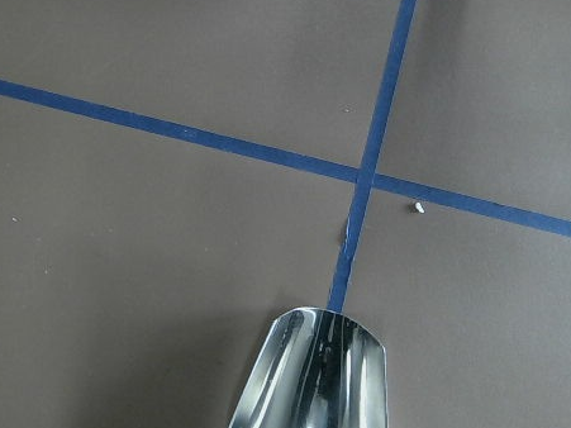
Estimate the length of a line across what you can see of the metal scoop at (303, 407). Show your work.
Physical size ≈ 8.9 cm
Edge pixels: (237, 407), (385, 407)
Size in the image = 385 − 237 = 148 px
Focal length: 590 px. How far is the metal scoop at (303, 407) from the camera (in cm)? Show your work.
Depth = focal length × physical size ÷ size in the image = 590 × 8.9 ÷ 148 = 35.5 cm
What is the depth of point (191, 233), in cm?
37.9
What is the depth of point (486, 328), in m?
0.372
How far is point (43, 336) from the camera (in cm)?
37.0
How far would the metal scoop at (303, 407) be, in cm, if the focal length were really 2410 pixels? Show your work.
Depth = focal length × physical size ÷ size in the image = 2410 × 8.9 ÷ 148 = 144.9 cm
